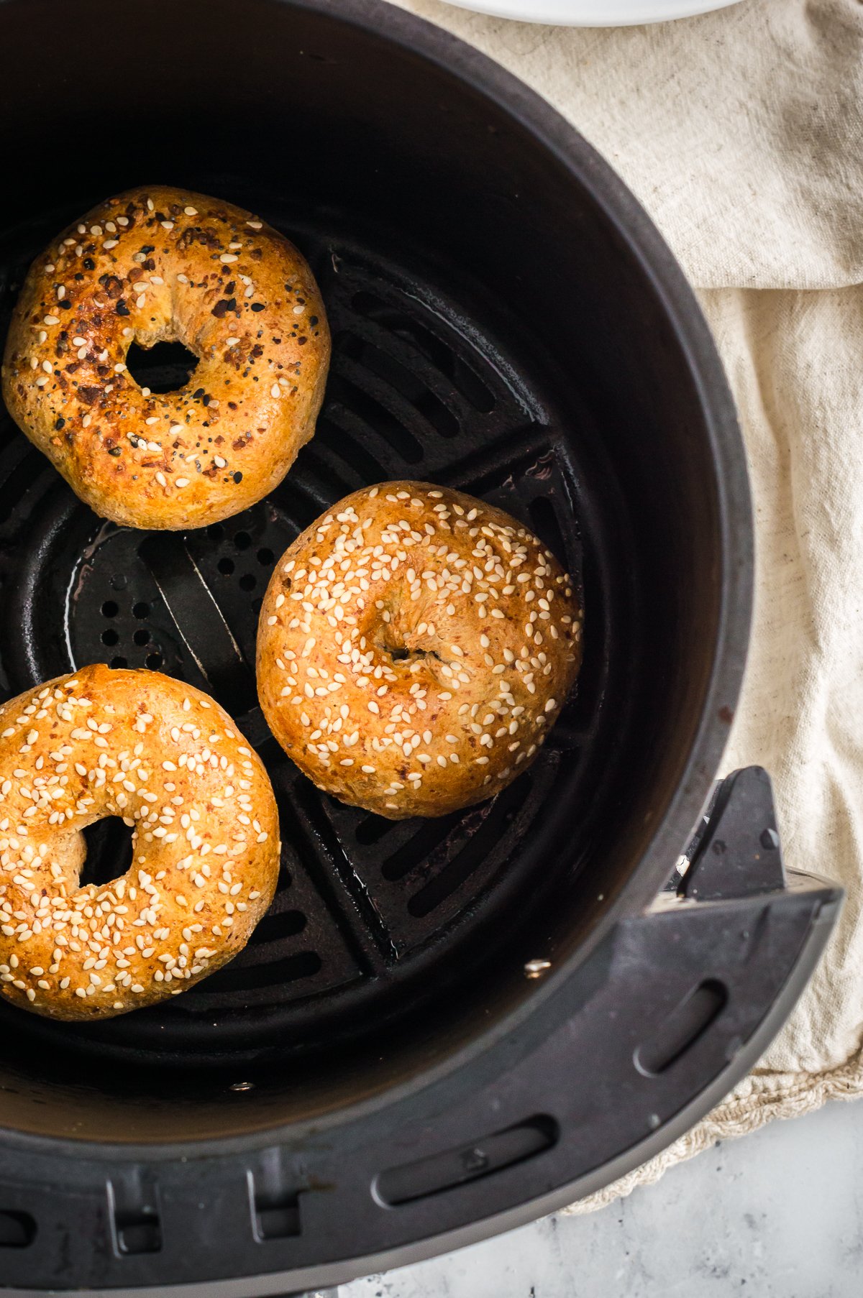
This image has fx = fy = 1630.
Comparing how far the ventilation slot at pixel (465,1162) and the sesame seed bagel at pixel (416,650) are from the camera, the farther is the sesame seed bagel.
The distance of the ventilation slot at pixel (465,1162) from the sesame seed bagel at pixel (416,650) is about fifteen centimetres.
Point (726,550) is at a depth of thirty-six centimetres.
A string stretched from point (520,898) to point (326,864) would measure six centimetres.
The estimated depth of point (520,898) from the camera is forty-seven centimetres.
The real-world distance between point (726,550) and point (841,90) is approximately twenty centimetres.
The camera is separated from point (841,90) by forty-nine centimetres.
